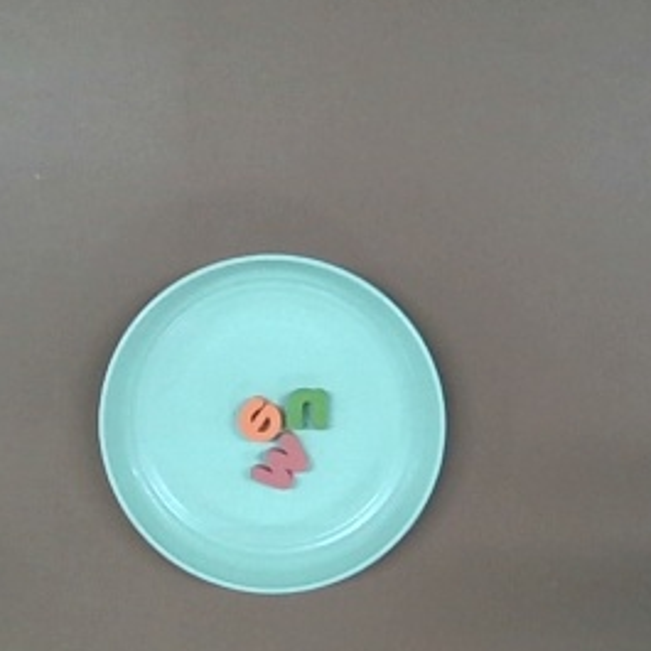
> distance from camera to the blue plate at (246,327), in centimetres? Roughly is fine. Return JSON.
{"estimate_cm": 56}
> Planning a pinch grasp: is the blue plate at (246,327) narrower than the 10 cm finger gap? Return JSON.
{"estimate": false}
